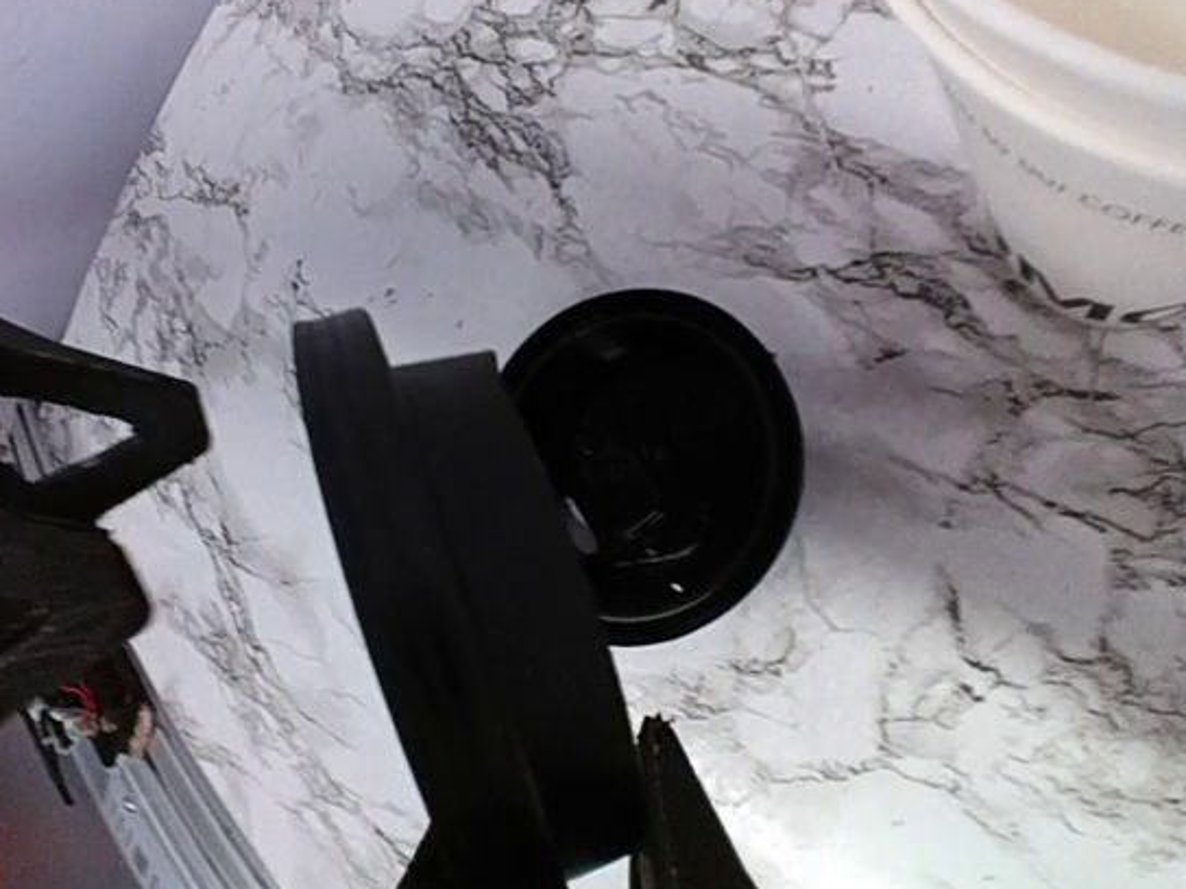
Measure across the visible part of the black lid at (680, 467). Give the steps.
True span ≈ 8.4 cm
Opposite edges: (610, 294), (735, 603)
Span in the image = √((735 - 610)² + (603 - 294)²) = 333 px
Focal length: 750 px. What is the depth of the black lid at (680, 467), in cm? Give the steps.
Distance from the camera = focal length × true span / span in the image = 750 × 8.4 / 333 = 18.9 cm
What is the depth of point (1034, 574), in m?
0.145
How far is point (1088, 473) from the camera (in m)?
0.142
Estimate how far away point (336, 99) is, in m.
0.321
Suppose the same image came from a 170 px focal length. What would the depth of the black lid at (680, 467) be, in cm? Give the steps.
Distance from the camera = focal length × true span / span in the image = 170 × 8.4 / 333 = 4.3 cm
